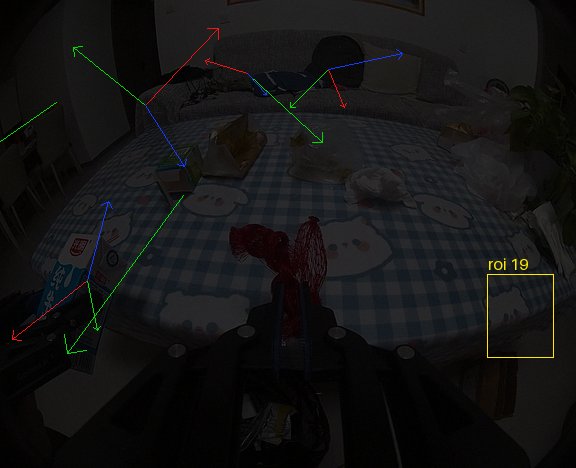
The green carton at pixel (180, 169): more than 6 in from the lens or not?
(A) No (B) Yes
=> B
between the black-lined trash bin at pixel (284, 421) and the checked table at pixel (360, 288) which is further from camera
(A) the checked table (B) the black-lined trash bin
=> B
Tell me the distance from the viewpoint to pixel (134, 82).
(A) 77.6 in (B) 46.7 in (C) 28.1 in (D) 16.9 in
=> A
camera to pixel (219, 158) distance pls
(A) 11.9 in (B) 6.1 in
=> A
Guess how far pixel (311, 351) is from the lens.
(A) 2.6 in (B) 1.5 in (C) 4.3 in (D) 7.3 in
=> A
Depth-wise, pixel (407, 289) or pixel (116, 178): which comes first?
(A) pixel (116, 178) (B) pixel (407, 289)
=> B
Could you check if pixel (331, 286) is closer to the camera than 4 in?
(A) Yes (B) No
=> B
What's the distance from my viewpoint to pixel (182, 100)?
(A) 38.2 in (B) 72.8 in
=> A
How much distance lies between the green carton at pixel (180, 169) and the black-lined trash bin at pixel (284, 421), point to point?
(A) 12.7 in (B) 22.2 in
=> B
